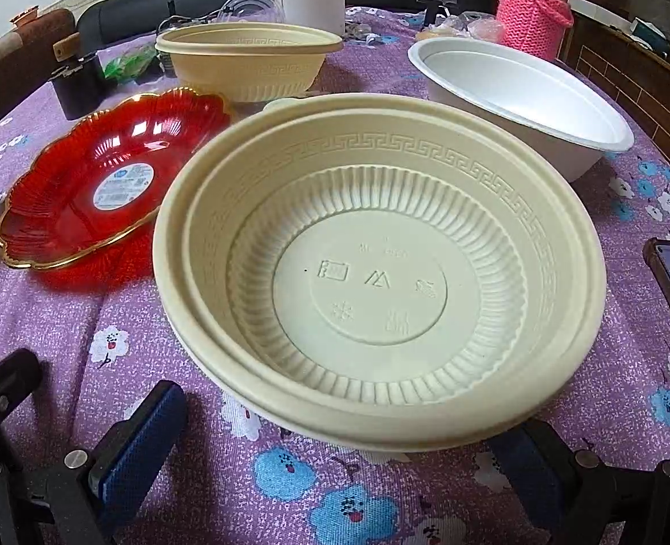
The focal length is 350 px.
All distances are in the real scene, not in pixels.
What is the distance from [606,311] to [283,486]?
0.520 ft

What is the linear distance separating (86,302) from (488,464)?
0.178 m

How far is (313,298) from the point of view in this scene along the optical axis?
135 mm

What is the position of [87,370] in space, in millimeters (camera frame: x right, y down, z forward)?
(-101, 39, 114)

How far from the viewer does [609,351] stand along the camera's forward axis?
11.9 cm

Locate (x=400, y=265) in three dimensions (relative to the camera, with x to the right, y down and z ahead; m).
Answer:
(0.027, -0.003, 0.145)

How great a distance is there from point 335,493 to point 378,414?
48 mm

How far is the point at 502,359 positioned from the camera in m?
0.106

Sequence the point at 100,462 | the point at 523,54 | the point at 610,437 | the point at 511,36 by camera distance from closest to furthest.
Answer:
the point at 100,462
the point at 610,437
the point at 523,54
the point at 511,36

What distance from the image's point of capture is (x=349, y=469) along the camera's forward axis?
0.317ft

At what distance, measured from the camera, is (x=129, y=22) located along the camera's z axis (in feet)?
3.288

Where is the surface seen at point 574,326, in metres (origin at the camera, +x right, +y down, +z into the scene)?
(0.067, 0.015, 0.082)

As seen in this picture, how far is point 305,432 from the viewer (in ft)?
0.213

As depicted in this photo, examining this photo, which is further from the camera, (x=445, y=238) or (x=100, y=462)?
(x=445, y=238)

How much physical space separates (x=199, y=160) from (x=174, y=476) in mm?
110

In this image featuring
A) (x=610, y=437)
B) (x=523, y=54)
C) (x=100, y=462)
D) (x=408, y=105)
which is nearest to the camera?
(x=100, y=462)

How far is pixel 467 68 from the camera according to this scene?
213 mm

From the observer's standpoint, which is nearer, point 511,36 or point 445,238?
point 445,238

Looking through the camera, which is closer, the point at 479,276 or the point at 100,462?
the point at 100,462

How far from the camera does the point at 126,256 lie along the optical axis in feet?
0.496

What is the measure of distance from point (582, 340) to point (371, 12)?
1.810 ft

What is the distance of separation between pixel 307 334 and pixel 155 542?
0.093m

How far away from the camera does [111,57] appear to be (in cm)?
42.0
